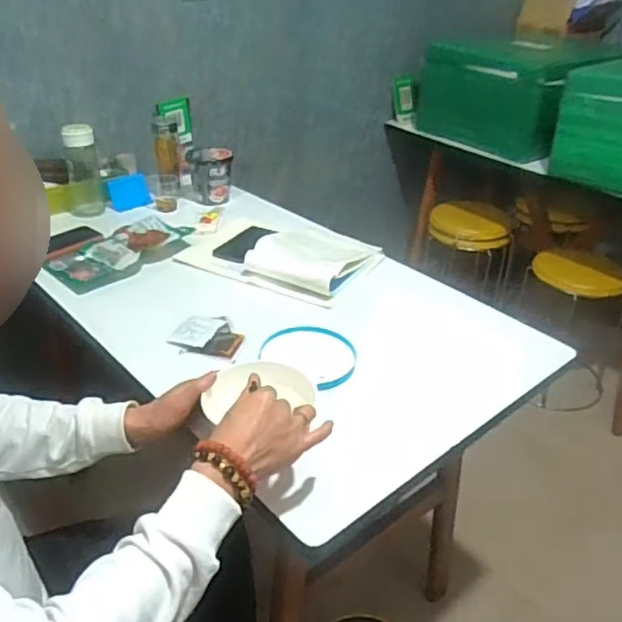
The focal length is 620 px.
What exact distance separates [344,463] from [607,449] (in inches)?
58.64

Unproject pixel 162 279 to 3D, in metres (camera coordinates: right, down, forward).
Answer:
(-0.288, -0.060, 1.201)

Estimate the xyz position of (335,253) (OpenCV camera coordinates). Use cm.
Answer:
(5.2, -12.1, 129.6)

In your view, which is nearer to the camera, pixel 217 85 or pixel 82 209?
pixel 82 209

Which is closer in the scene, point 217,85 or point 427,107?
point 217,85

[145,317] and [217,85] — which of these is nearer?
[145,317]

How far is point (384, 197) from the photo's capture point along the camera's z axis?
2408mm

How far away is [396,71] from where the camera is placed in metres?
2.225

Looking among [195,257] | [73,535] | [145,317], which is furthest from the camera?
[195,257]

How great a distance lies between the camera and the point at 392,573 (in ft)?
4.930

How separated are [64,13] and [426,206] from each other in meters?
1.431

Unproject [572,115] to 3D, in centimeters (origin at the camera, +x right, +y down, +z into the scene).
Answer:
(71.0, -53.3, 168.8)

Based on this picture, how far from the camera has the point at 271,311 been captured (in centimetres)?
108.7

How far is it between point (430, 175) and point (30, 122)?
1411 mm

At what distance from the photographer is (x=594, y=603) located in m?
1.417

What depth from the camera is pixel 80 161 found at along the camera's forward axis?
1.428 metres

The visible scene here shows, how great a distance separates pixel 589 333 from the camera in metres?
2.134

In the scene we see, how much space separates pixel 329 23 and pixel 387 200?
727 mm

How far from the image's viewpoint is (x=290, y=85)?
6.190 ft

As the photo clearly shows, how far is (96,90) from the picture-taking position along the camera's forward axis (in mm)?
1559

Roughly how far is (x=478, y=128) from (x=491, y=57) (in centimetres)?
21.9

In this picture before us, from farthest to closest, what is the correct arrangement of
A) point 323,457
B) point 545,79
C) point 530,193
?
point 530,193, point 545,79, point 323,457

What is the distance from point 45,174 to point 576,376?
70.26 inches
